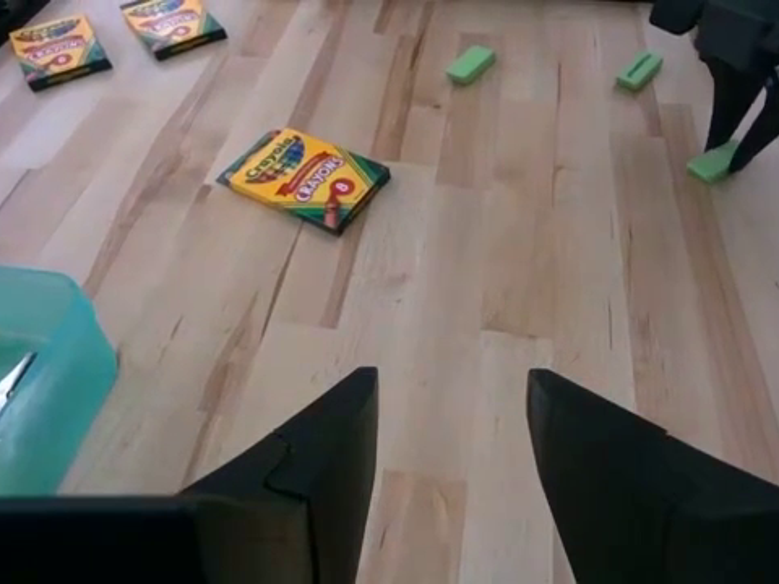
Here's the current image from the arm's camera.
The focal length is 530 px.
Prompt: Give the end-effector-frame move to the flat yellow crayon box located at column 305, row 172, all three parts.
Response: 3 in left, 0 in up, 12 in forward

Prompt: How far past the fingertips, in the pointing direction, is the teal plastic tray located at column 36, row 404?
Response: 5 in

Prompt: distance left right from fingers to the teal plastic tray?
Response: 7 in left

